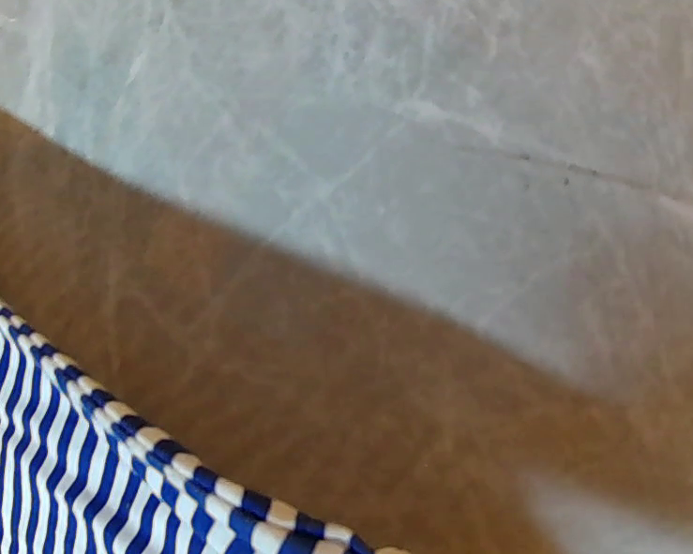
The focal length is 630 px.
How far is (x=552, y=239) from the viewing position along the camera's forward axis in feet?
0.383

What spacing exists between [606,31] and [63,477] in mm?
182

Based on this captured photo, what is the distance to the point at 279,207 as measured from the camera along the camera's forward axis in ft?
0.460

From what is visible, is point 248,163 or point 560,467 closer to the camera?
point 560,467

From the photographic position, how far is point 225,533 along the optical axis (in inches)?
5.19

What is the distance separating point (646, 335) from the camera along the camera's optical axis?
109 mm

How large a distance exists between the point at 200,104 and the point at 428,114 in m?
0.059

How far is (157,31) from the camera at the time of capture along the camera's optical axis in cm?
15.9

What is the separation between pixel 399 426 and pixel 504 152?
6.0cm

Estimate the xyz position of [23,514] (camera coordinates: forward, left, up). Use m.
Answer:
(0.174, 0.107, -0.077)

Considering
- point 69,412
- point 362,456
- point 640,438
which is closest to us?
point 640,438

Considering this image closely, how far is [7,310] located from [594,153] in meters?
0.162

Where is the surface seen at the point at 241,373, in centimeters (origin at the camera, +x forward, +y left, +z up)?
(14.3, 2.4, -2.2)

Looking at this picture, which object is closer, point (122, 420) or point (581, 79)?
point (581, 79)

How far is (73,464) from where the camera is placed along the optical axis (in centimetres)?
16.2

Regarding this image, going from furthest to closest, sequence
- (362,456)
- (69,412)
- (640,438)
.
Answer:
(69,412)
(362,456)
(640,438)

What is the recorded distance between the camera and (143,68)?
0.160m

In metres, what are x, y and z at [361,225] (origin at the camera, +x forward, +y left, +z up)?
(0.132, -0.003, 0.011)

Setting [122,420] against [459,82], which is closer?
[459,82]

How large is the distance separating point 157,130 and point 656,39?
122 mm

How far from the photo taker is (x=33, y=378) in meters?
0.169

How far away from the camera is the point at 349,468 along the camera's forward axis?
132 mm

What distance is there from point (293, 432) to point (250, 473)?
16mm
